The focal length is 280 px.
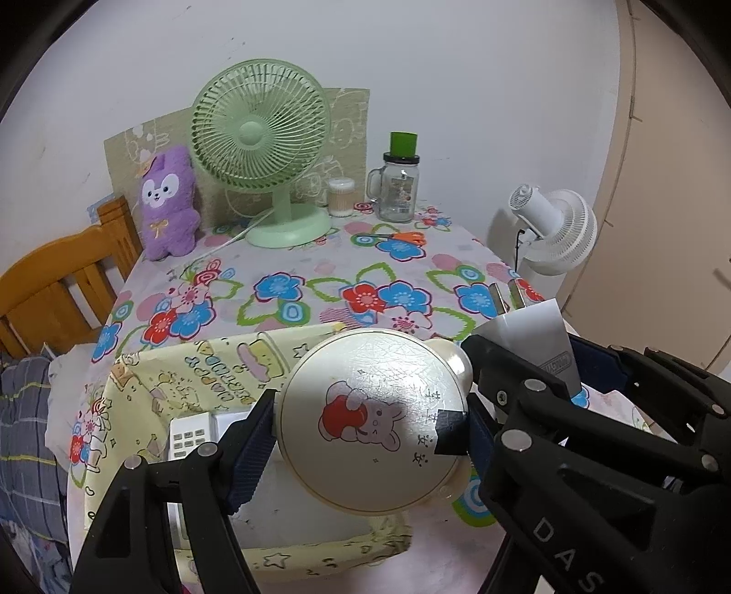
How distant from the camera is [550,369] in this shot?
0.098m

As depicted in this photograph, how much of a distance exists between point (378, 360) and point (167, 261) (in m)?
0.537

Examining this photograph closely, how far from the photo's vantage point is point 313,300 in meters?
0.361

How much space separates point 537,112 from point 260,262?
2.936 feet

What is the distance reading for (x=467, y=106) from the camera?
0.530 metres

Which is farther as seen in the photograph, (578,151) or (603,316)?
(603,316)

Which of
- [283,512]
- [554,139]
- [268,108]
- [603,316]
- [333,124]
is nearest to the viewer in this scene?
[283,512]

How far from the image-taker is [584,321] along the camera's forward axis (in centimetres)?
106.6

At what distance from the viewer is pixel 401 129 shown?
21.48 inches

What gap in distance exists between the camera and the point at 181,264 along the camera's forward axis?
1.420ft

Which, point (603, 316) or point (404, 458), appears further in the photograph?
point (603, 316)

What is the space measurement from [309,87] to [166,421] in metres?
0.426

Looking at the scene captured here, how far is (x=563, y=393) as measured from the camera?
0.230 ft

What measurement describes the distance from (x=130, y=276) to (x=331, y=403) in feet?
1.848

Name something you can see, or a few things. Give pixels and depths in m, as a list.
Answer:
- swab tub (341, 197): 0.543 m
- purple plush (166, 201): 0.389 m
- round cream case (375, 411): 0.100 m
- yellow fabric box (206, 366): 0.183 m
- green fan (261, 132): 0.292 m
- white remote (188, 437): 0.187 m

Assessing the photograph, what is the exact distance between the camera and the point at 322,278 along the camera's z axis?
1.319 ft

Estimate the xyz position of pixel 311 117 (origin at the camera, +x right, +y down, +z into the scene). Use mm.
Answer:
(-77, -274, 304)

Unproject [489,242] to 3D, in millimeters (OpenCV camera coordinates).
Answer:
(413, -262, 875)
